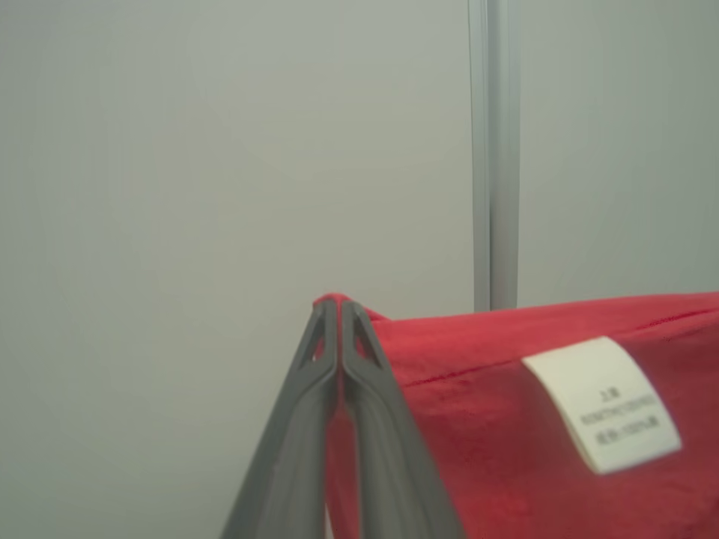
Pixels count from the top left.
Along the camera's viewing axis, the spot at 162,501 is 40 cm out.
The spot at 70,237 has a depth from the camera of 35 cm.
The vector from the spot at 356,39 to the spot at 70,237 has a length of 37 cm.
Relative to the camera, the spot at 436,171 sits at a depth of 48 cm.
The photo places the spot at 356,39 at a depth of 42 cm.
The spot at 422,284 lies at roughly 50 cm from the camera.
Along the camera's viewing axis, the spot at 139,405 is 39 cm out.
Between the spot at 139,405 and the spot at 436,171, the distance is 45 cm.
